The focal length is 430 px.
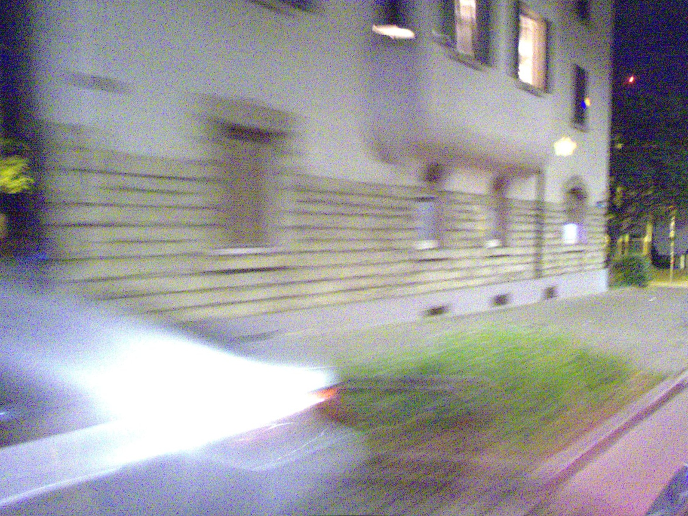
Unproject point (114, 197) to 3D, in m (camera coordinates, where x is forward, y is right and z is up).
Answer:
(4.88, -2.59, 0.66)

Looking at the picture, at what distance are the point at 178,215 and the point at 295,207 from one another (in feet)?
5.61

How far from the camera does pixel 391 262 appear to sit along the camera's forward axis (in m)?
7.72

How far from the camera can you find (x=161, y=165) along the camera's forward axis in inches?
203

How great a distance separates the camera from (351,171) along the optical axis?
23.2 feet

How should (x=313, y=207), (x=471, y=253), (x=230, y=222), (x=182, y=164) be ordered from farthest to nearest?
(x=471, y=253), (x=313, y=207), (x=230, y=222), (x=182, y=164)

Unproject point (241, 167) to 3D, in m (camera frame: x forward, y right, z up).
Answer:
(6.08, -1.45, 1.24)

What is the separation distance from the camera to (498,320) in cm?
815

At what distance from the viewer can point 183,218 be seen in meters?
5.37

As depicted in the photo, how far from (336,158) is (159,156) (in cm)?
272

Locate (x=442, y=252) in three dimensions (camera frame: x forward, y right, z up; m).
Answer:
(8.56, 1.99, 0.10)

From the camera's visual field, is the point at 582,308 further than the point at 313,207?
Yes

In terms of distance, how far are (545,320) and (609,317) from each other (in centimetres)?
167

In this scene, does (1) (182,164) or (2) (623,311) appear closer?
(1) (182,164)

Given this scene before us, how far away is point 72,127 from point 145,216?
3.74ft

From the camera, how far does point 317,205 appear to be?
6646 mm

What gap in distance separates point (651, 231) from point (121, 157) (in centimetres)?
4022

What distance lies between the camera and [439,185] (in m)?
8.84

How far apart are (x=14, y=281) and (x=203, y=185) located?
429cm

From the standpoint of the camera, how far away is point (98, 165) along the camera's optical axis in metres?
4.73

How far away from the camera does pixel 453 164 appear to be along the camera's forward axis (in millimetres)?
8494

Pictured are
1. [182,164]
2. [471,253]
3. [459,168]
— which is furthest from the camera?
[471,253]

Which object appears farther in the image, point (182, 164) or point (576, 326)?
point (576, 326)
